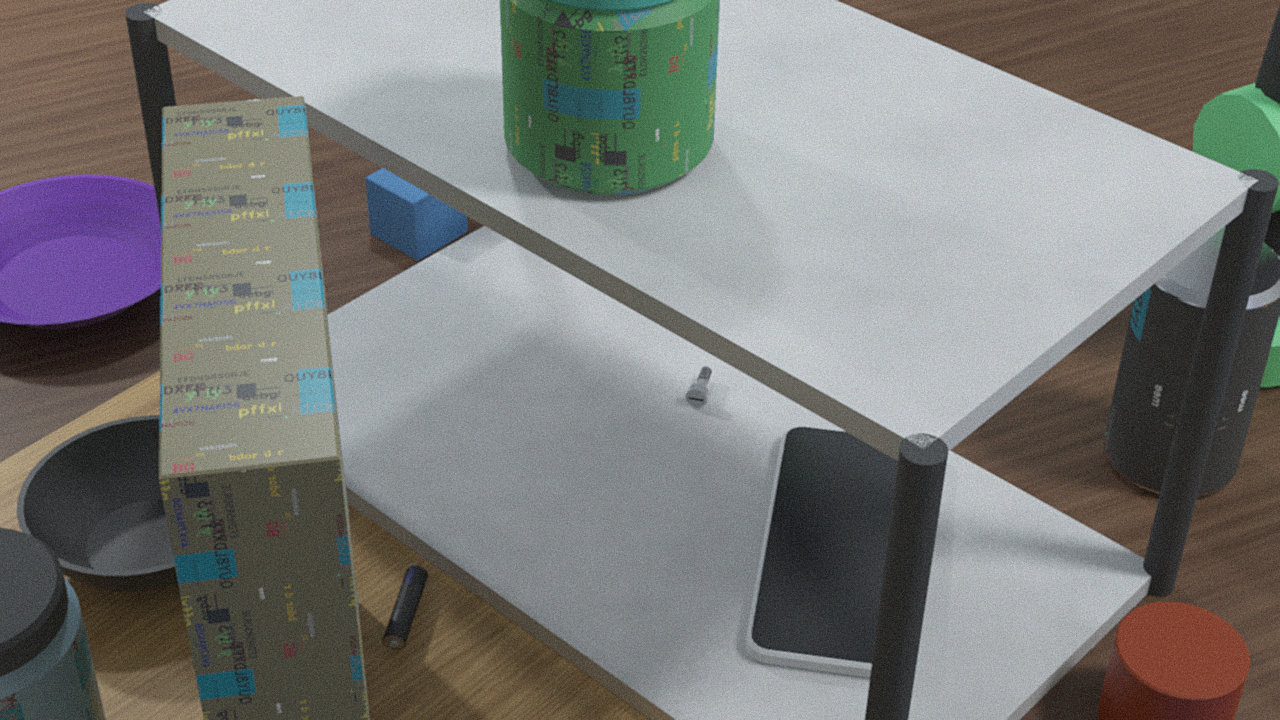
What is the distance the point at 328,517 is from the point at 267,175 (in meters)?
0.155

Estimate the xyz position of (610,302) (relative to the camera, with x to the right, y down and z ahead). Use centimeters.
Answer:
(-1.6, -3.1, 105.6)

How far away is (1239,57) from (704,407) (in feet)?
1.728

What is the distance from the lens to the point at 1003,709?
83.4cm

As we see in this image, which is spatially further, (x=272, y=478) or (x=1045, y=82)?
(x=1045, y=82)

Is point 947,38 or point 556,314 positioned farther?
point 947,38

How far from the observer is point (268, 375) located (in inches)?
23.55

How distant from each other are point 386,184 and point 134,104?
232mm

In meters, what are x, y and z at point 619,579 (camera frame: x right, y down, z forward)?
(-0.009, 0.100, 0.892)

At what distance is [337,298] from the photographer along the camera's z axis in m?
1.074

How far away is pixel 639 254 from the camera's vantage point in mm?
725

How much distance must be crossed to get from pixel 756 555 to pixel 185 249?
13.84 inches

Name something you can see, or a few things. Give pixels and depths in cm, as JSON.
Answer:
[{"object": "plate", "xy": [77, 249], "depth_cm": 109.9}, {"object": "phone", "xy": [823, 553], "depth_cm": 89.5}]

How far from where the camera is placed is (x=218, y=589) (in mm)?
593

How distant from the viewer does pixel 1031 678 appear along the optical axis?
0.848 metres

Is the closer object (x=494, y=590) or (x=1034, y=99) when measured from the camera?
(x=1034, y=99)

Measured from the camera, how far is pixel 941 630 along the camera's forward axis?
0.870 metres

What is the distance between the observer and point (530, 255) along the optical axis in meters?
1.089
